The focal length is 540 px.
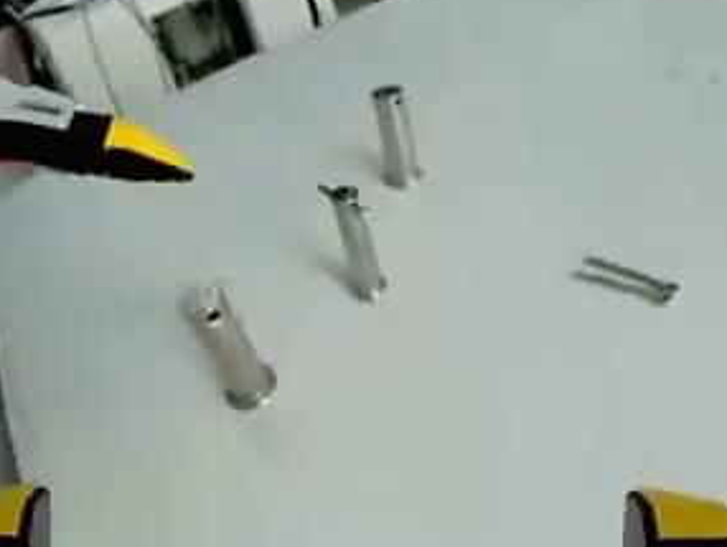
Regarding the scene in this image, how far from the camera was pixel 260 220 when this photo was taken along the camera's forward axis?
1.154ft

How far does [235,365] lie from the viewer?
0.223m

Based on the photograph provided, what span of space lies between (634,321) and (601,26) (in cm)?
42.3

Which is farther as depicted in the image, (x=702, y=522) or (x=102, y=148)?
(x=102, y=148)

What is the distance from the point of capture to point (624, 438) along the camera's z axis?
19.1cm

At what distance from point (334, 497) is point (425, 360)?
7.6cm

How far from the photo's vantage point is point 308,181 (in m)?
0.376

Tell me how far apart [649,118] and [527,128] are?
99mm

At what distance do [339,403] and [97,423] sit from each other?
0.127m

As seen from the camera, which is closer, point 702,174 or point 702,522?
point 702,522

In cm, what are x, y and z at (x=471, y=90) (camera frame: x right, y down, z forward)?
(9.5, -15.5, 43.8)

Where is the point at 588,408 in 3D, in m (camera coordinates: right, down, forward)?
(0.094, 0.055, 0.205)

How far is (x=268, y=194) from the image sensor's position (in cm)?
37.3

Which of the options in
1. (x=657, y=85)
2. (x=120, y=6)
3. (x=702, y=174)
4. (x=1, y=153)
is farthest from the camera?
(x=120, y=6)

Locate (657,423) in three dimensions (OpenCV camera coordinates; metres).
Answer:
(0.121, 0.061, 0.192)

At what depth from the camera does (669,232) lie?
10.54 inches

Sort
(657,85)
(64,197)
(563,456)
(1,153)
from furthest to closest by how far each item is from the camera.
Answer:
(64,197)
(657,85)
(1,153)
(563,456)

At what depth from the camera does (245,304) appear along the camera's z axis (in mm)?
293

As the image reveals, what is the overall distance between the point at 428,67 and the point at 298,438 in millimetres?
390

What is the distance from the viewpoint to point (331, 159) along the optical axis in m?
0.393

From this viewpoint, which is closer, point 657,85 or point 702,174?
point 702,174

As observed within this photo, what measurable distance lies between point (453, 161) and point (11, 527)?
13.15 inches

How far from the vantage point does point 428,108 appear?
1.398 ft
